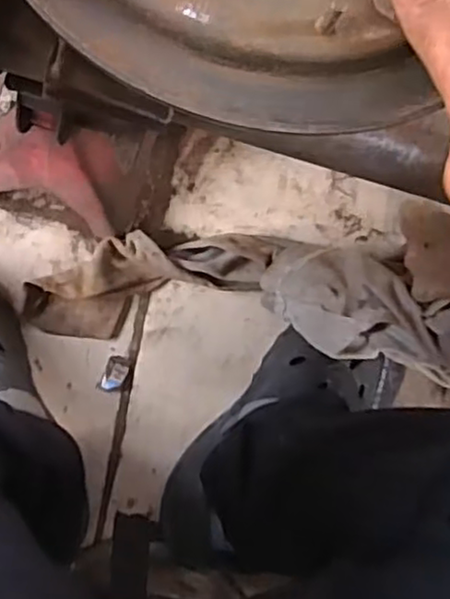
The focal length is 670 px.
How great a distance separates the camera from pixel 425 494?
39.3cm

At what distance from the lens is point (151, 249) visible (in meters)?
0.625

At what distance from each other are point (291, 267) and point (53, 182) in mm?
235

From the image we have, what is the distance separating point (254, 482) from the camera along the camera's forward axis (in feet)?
1.750

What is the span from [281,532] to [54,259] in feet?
1.017

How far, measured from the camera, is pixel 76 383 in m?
0.643

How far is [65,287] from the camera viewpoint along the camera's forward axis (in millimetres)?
617

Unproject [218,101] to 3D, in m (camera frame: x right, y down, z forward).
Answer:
(-0.003, -0.087, 0.285)

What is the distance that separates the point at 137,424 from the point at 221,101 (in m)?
0.430

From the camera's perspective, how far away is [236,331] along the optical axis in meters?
0.667

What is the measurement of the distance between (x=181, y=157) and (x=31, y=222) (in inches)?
6.27

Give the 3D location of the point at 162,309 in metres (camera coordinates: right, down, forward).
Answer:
(-0.062, 0.006, 0.656)

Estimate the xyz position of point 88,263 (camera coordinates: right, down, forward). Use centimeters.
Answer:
(-13.0, -3.6, 62.7)

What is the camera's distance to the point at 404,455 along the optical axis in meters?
0.418

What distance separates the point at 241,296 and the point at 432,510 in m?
0.317

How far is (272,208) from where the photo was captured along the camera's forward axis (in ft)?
2.209

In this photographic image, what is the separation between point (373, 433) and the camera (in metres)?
0.441
